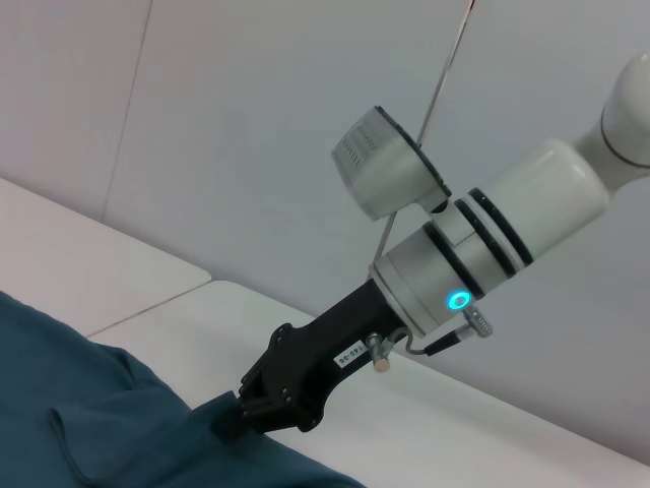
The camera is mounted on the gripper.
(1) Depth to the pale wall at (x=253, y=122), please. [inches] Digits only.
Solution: 30.7
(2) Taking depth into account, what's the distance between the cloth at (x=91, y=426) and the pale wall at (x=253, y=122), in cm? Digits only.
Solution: 44.7
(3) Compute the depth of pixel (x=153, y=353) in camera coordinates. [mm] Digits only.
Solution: 589
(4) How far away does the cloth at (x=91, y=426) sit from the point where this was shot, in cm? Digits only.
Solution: 44.6
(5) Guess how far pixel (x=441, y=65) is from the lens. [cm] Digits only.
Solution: 69.5
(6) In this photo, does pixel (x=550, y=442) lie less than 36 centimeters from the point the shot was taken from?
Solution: No
